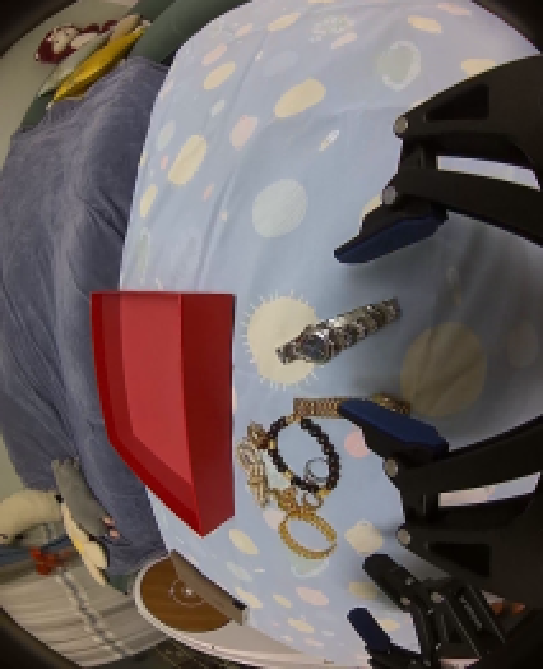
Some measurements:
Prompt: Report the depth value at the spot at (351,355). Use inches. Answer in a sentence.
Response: From the look of it, the spot at (351,355) is 5.8 inches from the camera.

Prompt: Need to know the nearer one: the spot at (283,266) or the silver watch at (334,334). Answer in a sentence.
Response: Out of the spot at (283,266) and the silver watch at (334,334), closest to the camera is the silver watch at (334,334).

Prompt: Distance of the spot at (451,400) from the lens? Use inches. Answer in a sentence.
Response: The camera is separated from the spot at (451,400) by 4.4 inches.

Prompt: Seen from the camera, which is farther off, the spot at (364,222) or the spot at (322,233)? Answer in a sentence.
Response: Of the spot at (364,222) and the spot at (322,233), the one farther from the camera is the spot at (322,233).

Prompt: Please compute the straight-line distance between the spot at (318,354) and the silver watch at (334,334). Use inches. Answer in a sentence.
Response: The straight-line distance between the spot at (318,354) and the silver watch at (334,334) is 0.7 inches.

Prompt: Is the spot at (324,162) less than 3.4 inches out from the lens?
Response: No

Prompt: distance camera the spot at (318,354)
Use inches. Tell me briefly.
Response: The spot at (318,354) sits 6.2 inches from the camera.

